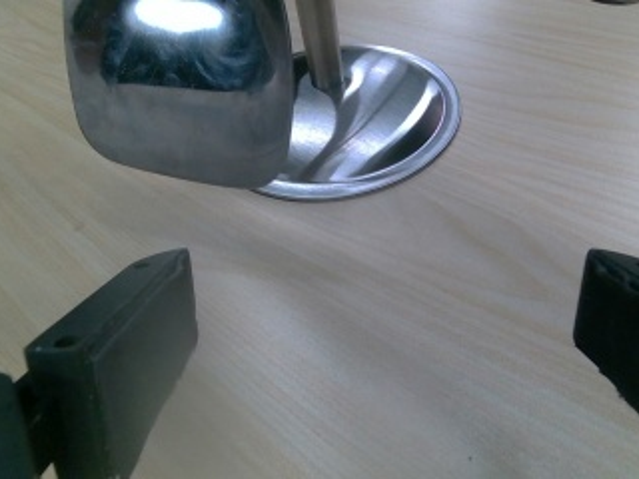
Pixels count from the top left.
In terms of distance to the camera, which is greater: the spatula blade located at x=178, y=84 or the spot at pixel x=570, y=54? Use a full sentence.
Comparing the spot at pixel x=570, y=54 and the spatula blade located at x=178, y=84, the more distant object is the spot at pixel x=570, y=54.
Tell me the distance between the spot at pixel x=208, y=300 and the spot at pixel x=326, y=32. Round it. Use a full sentence.
The estimated distance from the spot at pixel x=326, y=32 to the spot at pixel x=208, y=300 is 14cm.
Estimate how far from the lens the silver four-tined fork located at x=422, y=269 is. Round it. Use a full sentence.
This image doesn't seem to have a silver four-tined fork in it.
